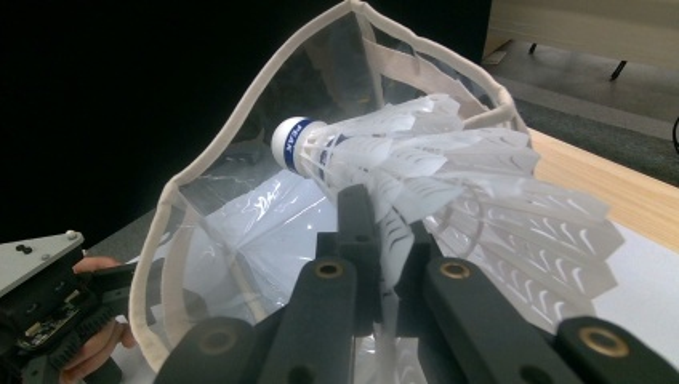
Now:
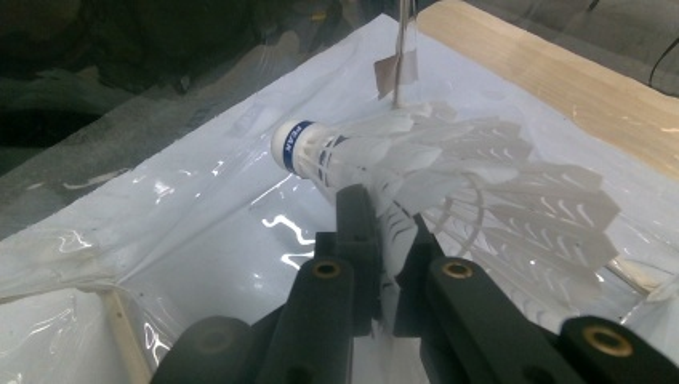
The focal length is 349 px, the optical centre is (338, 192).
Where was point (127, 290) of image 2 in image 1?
[236, 252]
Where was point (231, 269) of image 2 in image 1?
[290, 243]
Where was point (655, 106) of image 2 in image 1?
[559, 152]
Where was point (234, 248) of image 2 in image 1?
[292, 233]
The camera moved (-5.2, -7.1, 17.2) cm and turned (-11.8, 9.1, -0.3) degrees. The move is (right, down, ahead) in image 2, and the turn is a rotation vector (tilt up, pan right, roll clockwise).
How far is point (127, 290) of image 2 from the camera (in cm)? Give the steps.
In image 1: (236, 252)
Lens distortion: small
Corrected for the turn = (236, 252) rotated by (11.8, -9.1, 0.3) degrees = (174, 180)
Shift in y = 180 − 290 = -110 px
Pixels from centre = 180 − 192 = -12 px
Depth = (focal length × move down − pixels from centre × move ahead) ÷ shift = (349 × (-7.1) − (-12) × 17.2) ÷ (-110) = (-2477.9 − (-206.4)) ÷ (-110) = -2271.5 ÷ (-110) = 20.6 cm
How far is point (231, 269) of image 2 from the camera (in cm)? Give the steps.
In image 1: (290, 243)
Lens distortion: small
Corrected for the turn = (290, 243) rotated by (11.8, -9.1, 0.3) degrees = (232, 171)
Shift in y = 171 − 269 = -98 px
Pixels from centre = 171 − 192 = -21 px
Depth = (focal length × move down − pixels from centre × move ahead) ÷ shift = (349 × (-7.1) − (-21) × 17.2) ÷ (-98) = (-2477.9 − (-361.2)) ÷ (-98) = -2116.7 ÷ (-98) = 21.6 cm
